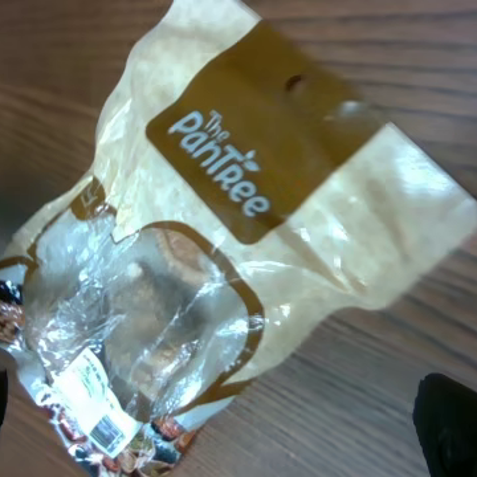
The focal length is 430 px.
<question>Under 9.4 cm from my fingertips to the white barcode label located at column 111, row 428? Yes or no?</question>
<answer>No.</answer>
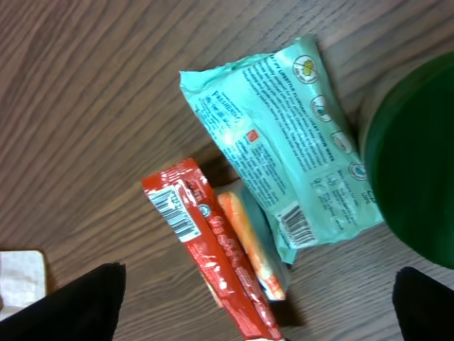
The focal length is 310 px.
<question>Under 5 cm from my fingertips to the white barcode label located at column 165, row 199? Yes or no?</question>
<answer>No.</answer>
